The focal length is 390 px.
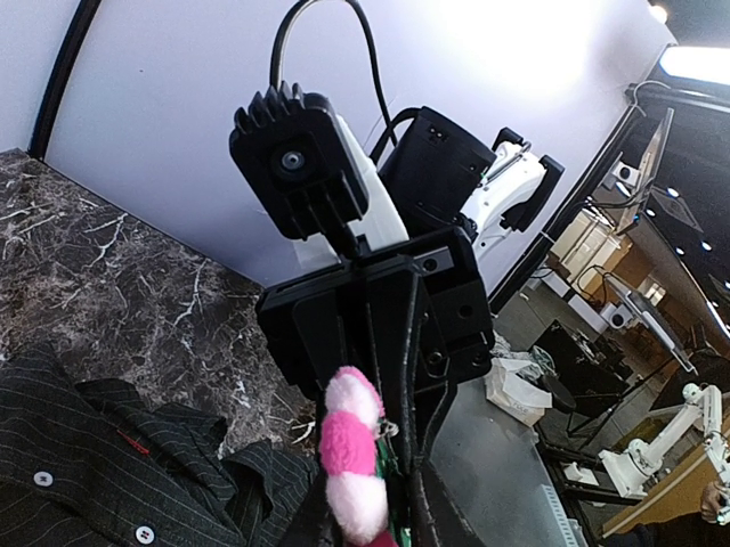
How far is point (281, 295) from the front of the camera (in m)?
0.17

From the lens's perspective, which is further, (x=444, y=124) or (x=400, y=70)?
(x=400, y=70)

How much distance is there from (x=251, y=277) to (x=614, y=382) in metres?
3.77

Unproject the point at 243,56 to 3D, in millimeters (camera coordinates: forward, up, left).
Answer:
(570, 361, 195)

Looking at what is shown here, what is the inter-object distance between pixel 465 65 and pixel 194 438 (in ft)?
2.22

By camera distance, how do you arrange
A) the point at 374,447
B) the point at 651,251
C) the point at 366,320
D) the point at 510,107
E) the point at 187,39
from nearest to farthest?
the point at 374,447, the point at 366,320, the point at 187,39, the point at 510,107, the point at 651,251

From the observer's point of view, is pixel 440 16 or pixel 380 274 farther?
pixel 440 16

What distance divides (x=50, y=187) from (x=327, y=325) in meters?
0.67

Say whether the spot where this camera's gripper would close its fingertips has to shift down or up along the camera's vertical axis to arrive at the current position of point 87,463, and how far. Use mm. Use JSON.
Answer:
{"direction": "down", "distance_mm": 63}

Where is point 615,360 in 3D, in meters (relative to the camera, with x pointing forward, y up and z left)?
(3.585, -0.979, -2.797)

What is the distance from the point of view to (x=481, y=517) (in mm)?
497

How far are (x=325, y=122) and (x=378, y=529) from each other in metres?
0.11

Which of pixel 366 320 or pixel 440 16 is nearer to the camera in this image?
pixel 366 320

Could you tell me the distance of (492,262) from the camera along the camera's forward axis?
0.79m

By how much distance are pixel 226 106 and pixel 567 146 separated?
64.6cm

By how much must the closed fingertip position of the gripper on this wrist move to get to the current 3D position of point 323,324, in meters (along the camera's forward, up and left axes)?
(0.053, 0.034, 0.016)

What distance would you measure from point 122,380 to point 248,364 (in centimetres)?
18.4

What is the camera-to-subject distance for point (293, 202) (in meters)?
0.13

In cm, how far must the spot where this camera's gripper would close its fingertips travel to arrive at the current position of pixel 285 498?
33.4

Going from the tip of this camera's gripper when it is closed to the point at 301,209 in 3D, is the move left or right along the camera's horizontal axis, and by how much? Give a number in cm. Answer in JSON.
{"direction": "left", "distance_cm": 2.3}

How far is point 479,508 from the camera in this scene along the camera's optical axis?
51.3 centimetres

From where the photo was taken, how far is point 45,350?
21.4 centimetres

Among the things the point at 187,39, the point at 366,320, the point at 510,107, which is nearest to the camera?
the point at 366,320

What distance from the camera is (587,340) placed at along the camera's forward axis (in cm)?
370.7

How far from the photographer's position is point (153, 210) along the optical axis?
2.218ft

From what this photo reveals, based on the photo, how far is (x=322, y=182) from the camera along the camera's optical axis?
13.0cm

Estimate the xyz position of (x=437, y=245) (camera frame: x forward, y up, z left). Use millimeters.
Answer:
(169, 11, -34)
